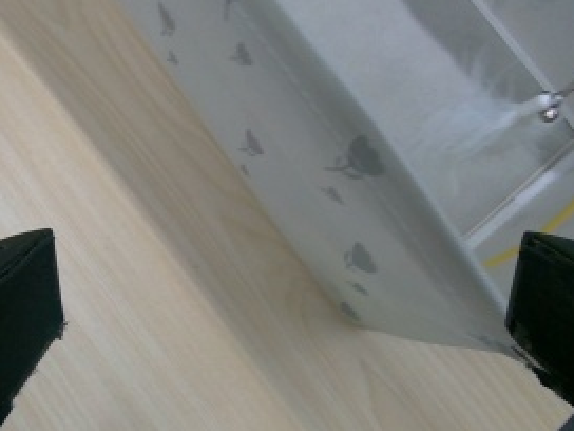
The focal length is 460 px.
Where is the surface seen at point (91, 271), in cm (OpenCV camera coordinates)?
(-14.7, 4.2, 33.2)

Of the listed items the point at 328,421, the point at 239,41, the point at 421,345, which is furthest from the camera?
the point at 421,345

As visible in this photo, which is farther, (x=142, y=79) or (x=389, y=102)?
(x=389, y=102)

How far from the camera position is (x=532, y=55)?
42.9 centimetres

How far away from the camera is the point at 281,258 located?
0.364 meters

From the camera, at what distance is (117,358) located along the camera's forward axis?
1.071 feet

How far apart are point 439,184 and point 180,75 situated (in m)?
0.230

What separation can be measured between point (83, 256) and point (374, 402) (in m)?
0.250

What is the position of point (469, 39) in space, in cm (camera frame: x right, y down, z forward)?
(16.2, -15.8, 42.7)

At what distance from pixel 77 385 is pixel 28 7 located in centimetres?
30.1

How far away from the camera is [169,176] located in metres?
0.356

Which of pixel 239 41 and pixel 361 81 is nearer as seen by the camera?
pixel 239 41

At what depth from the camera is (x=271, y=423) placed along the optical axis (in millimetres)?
343

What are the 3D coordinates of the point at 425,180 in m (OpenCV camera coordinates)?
(0.114, -0.029, 0.397)

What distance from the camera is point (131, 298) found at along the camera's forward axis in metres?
0.335

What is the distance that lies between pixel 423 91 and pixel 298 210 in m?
0.190

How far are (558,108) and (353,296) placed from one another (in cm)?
27.2

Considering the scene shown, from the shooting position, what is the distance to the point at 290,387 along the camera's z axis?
0.350 meters

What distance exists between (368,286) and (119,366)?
190 mm

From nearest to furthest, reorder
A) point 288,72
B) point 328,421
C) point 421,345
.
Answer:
point 288,72 < point 328,421 < point 421,345

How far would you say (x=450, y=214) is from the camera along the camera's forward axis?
39.6 cm

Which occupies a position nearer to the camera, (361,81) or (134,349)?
(134,349)

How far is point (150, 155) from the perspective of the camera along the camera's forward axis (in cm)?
35.6
